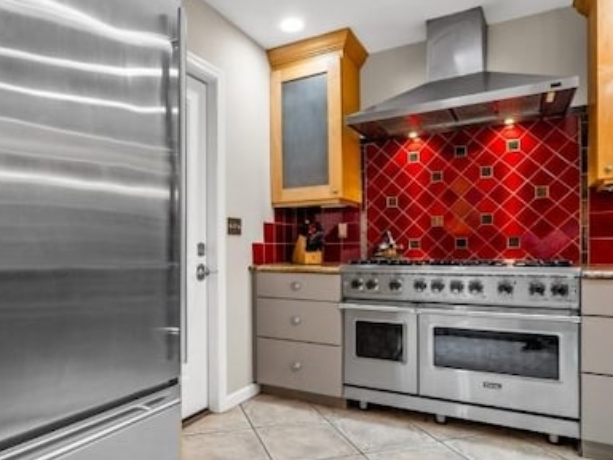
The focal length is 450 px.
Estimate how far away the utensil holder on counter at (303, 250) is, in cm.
326.2
